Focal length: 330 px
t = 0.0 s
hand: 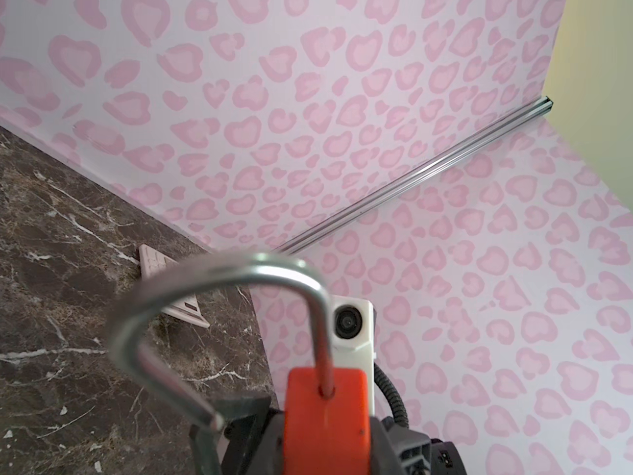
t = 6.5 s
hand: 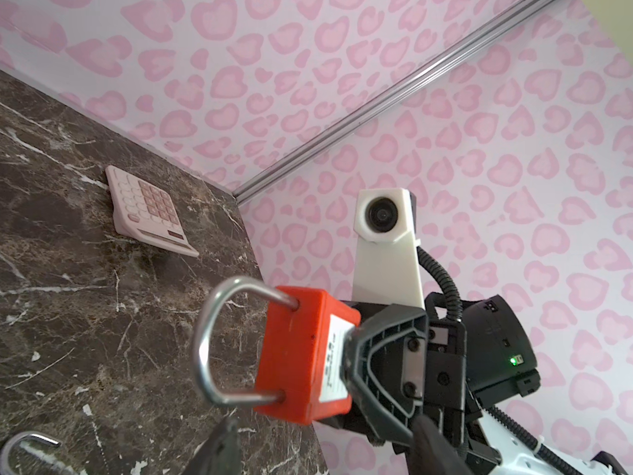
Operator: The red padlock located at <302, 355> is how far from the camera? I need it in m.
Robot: 0.103
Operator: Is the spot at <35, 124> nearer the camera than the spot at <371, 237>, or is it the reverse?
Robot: spot at <371, 237>
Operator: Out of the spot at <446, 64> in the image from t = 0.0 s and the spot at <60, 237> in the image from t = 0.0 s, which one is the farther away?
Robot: spot at <446, 64> in the image from t = 0.0 s
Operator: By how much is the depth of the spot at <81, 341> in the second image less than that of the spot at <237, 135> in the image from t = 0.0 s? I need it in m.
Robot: 0.291
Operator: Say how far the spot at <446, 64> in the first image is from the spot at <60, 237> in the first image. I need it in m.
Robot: 0.748
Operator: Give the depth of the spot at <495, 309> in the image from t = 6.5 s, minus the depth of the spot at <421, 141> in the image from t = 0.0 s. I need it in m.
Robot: -0.609
